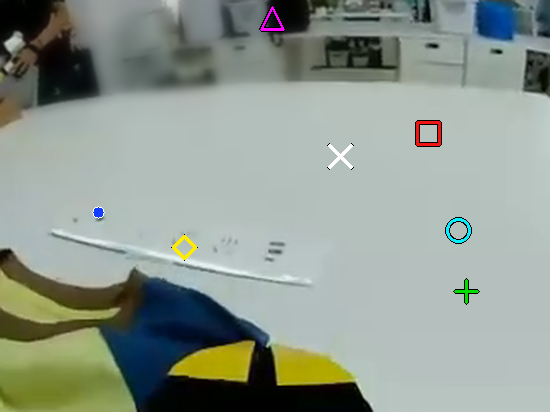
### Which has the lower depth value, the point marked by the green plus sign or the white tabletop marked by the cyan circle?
The point marked by the green plus sign.

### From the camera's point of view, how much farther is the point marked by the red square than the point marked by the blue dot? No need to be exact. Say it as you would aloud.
Ten centimetres.

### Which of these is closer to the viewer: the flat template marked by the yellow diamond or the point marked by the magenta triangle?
The flat template marked by the yellow diamond.

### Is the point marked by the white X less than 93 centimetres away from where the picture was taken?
Yes.

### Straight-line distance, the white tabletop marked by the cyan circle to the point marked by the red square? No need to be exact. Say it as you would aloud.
Twenty-three centimetres.

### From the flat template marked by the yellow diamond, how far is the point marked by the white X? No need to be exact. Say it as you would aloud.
Twenty-three centimetres.

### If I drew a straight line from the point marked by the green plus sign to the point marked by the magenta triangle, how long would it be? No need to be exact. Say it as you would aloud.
Two hundred seven centimetres.

